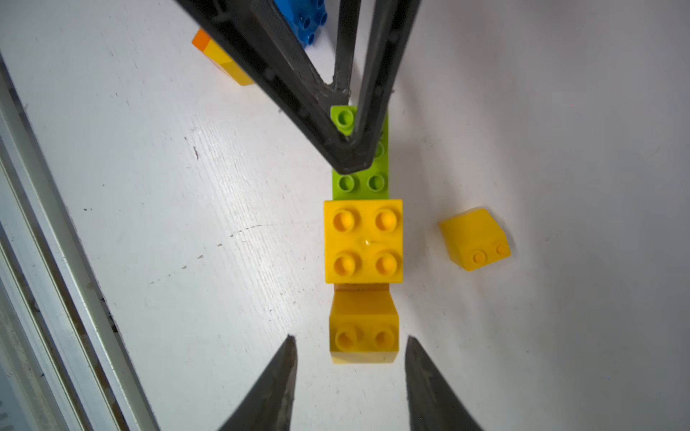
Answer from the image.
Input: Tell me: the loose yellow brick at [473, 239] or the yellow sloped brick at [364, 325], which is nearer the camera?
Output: The yellow sloped brick is closest.
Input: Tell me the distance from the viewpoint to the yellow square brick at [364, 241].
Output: Maybe 9.6 cm.
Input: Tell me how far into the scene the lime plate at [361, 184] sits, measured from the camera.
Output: Roughly 11.0 cm.
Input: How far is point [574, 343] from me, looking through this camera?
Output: About 19.6 cm from the camera.
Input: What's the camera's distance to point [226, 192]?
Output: I'd say 19.4 cm.
